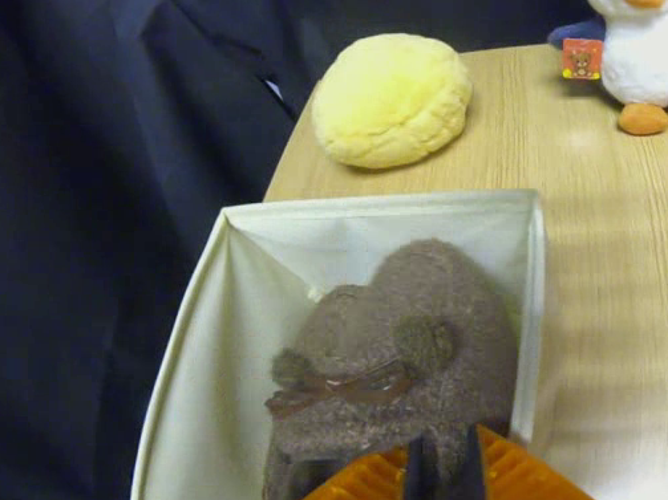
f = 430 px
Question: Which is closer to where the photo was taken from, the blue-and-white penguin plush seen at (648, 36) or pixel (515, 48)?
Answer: blue-and-white penguin plush seen at (648, 36)

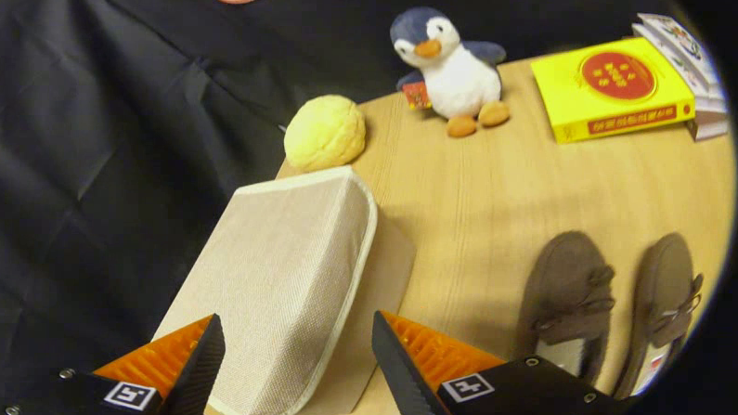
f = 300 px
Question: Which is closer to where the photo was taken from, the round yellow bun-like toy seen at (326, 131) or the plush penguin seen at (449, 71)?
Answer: plush penguin

